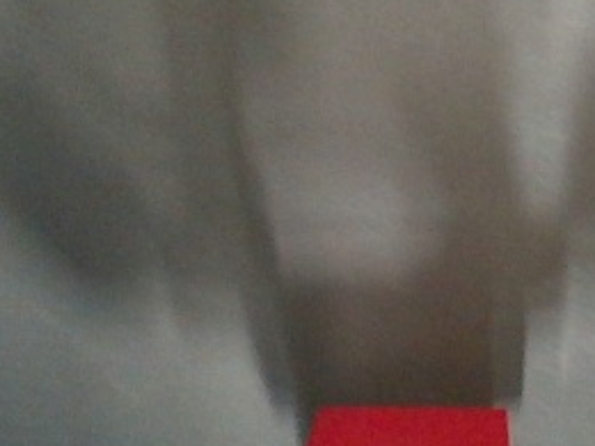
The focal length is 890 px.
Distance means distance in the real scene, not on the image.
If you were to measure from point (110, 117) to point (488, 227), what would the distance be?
6.9 centimetres

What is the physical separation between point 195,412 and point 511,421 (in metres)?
0.06

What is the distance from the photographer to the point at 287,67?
0.15 metres

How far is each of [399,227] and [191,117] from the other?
4.1cm

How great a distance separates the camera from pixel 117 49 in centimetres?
15.7

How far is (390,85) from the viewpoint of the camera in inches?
5.88

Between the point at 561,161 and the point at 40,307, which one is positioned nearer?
the point at 561,161

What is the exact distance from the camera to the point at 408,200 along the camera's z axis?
157 millimetres

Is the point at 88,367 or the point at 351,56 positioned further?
the point at 88,367

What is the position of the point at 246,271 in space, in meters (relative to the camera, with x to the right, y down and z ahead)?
(-0.009, 0.009, 0.170)

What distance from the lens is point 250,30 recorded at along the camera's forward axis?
0.15m

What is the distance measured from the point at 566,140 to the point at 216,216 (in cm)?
6.4

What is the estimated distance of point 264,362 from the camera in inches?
7.00

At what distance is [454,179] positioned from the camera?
0.504 feet

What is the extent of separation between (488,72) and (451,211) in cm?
2.6

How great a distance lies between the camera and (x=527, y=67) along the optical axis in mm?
143

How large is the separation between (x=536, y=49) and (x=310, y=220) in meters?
0.05

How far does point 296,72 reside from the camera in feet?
0.50

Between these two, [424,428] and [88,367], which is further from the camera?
[88,367]

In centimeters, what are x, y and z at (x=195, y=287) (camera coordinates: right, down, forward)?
(-1.8, 1.2, 17.3)

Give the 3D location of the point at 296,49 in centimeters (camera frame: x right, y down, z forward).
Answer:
(0.0, -2.9, 15.0)
